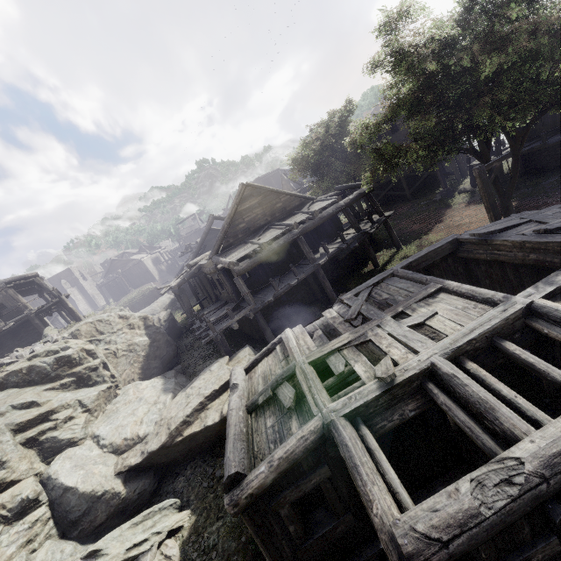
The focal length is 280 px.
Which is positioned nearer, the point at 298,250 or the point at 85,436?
the point at 85,436

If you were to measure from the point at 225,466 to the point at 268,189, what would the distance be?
16.0 m

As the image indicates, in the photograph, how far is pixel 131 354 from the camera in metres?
17.5

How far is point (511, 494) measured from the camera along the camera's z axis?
10.5 feet

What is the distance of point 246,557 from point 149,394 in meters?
9.10

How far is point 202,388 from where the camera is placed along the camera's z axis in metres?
11.4

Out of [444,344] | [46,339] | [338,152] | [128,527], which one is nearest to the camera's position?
[444,344]

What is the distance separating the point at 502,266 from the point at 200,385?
11.8 metres

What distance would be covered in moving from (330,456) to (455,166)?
3004 cm

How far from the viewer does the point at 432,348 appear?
219 inches

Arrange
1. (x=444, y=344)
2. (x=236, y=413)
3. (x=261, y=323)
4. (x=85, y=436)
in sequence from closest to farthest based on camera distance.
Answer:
(x=444, y=344) < (x=236, y=413) < (x=85, y=436) < (x=261, y=323)

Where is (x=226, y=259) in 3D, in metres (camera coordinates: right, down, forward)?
(-2.90, -1.11, 15.07)

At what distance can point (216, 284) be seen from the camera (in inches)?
754

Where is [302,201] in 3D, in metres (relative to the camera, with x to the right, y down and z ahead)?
(1.55, -5.51, 19.50)

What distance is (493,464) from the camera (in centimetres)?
349

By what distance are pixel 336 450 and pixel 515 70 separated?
15.6 meters

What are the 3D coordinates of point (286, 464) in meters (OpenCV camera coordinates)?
(0.11, 3.45, 5.27)

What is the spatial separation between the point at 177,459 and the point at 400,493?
947 centimetres

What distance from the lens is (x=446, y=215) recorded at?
21844mm

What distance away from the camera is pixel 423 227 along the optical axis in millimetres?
21859

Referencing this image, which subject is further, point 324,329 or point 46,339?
point 46,339

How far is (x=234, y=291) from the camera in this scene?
54.3 feet

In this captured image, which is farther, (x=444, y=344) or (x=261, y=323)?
(x=261, y=323)
